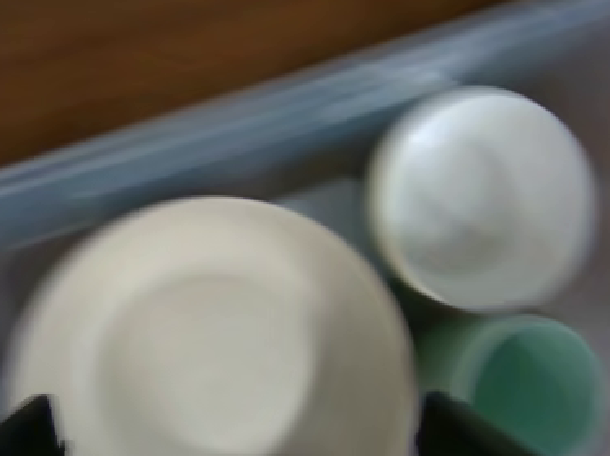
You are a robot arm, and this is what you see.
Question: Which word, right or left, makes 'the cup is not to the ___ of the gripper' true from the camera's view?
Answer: left

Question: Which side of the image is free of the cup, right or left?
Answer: left

